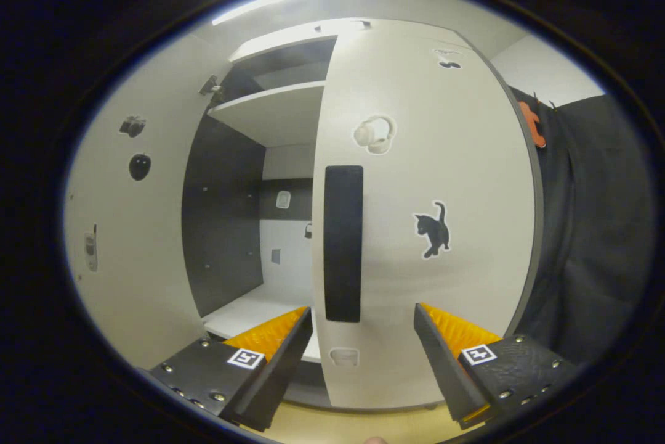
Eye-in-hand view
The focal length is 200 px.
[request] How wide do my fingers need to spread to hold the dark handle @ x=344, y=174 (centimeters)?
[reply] Something like 2.6 centimeters.
